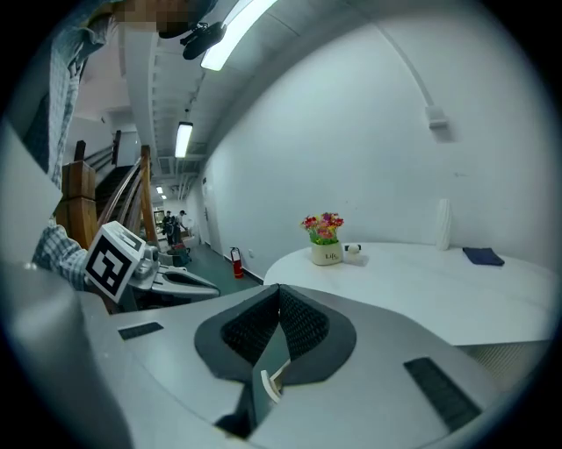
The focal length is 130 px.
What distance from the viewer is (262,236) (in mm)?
1391

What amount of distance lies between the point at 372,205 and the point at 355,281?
1.456ft

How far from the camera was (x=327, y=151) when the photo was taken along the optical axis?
72.6cm

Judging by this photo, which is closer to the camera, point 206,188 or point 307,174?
point 307,174

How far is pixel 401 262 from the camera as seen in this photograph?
0.361m

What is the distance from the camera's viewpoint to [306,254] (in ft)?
1.928

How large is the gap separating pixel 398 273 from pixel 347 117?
791 millimetres

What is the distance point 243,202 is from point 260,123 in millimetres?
905

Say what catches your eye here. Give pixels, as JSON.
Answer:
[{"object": "table", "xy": [421, 281]}]

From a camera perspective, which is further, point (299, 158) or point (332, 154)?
point (299, 158)

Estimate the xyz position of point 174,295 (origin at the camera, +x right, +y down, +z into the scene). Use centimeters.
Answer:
(-13.9, 9.7, 13.5)

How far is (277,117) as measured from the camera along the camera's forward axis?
3.149 ft

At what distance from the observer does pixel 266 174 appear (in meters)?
1.186

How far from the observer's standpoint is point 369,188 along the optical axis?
1.948ft

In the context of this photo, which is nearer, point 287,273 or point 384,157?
point 287,273

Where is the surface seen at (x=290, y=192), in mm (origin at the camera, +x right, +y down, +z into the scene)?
(79, -231, 1008)

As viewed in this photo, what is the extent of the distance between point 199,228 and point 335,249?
4.840m

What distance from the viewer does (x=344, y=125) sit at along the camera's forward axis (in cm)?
60.9
